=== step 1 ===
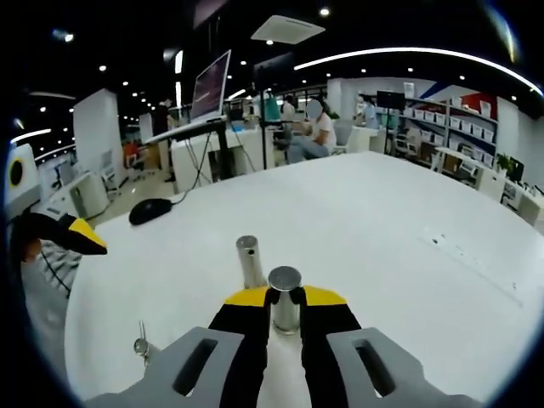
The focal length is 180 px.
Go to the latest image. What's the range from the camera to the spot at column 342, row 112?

16.3 feet.

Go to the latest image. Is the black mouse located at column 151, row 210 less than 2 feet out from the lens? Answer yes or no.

Yes.

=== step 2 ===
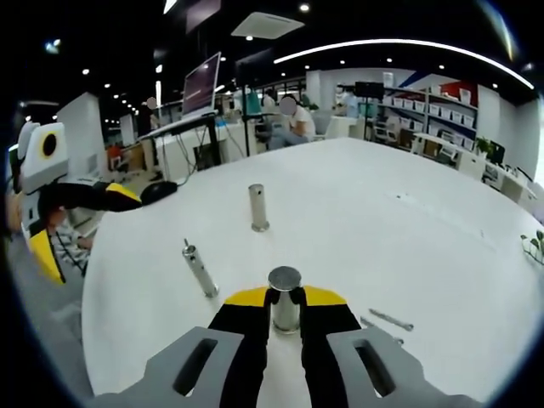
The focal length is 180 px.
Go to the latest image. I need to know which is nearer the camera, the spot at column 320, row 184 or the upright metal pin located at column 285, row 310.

The upright metal pin located at column 285, row 310.

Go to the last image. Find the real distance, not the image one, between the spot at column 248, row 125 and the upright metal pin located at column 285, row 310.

7.2 feet.

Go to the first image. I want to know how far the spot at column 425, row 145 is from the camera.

10.9 feet.

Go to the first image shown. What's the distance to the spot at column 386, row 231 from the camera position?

0.8 feet.

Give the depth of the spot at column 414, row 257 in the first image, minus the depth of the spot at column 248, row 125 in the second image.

-5.9 feet.

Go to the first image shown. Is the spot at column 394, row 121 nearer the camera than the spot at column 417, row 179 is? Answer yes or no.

No.

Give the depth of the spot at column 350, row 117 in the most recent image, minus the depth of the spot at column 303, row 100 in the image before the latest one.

-6.0 feet.

